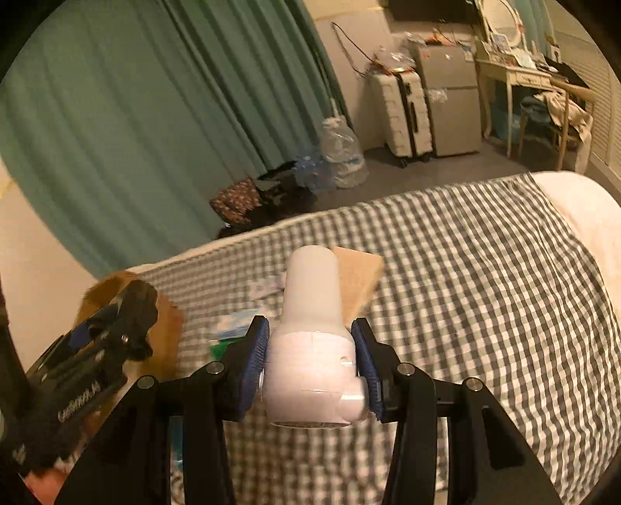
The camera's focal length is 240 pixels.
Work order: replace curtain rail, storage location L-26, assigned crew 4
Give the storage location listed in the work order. The storage location is L-26.
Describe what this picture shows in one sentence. A black gripper holds a smooth white object above a bed with a black-and-white checked cover, with teal curtains, a suitcase, a small fridge and a dressing table in the background.
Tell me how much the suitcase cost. The photo can't tell me what the suitcase cost.
What depth would a depth sensor at the camera report for the point located at [357, 278]? Use a full sentence. Relative to the camera, the point located at [357, 278] sits at a depth of 29.3 centimeters.
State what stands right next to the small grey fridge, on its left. A white and black suitcase stands just to the left of the fridge.
